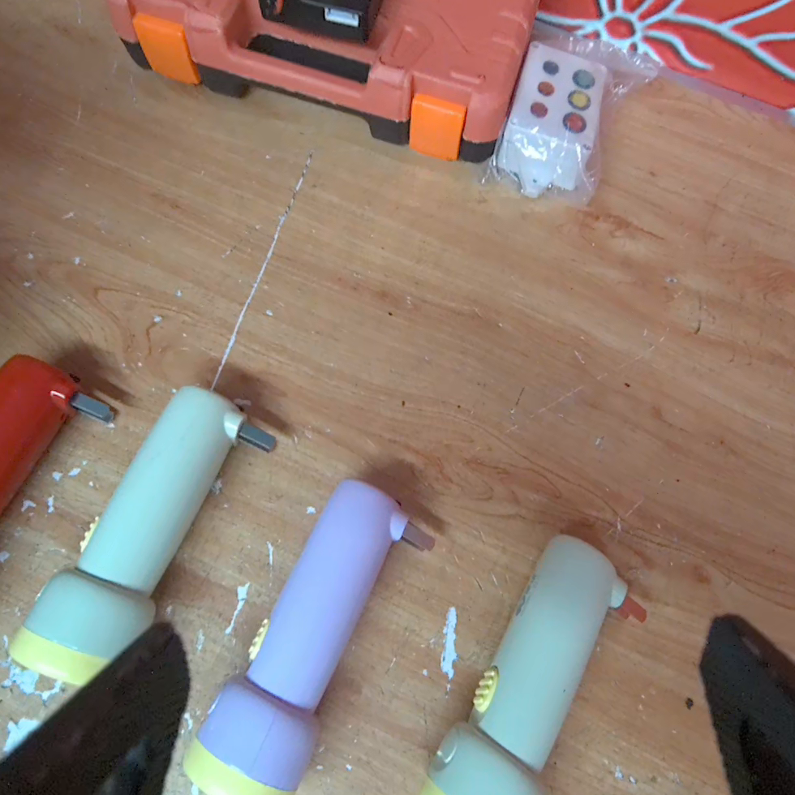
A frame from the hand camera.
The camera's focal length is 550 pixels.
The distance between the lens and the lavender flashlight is 0.206 meters.
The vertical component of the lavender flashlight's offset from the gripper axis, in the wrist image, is 0.135 meters down.
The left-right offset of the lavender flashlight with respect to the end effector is 0.075 meters to the left.
